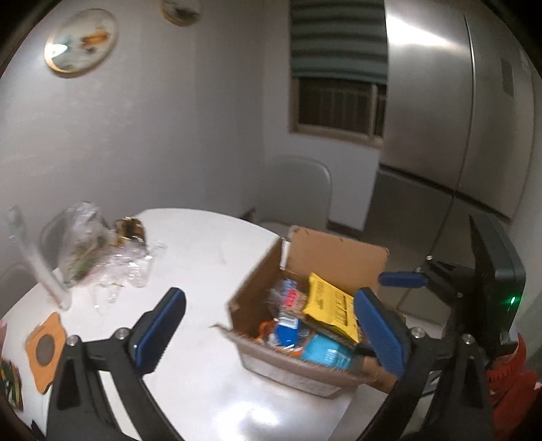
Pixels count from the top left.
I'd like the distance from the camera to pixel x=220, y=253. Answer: 51.7 cm
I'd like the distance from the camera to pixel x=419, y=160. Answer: 70.3 cm
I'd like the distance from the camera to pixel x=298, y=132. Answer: 174.7 cm
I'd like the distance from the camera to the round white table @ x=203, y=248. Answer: 53.1 cm
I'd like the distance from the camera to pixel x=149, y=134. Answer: 93.4 cm
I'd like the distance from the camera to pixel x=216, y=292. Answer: 41.3 cm
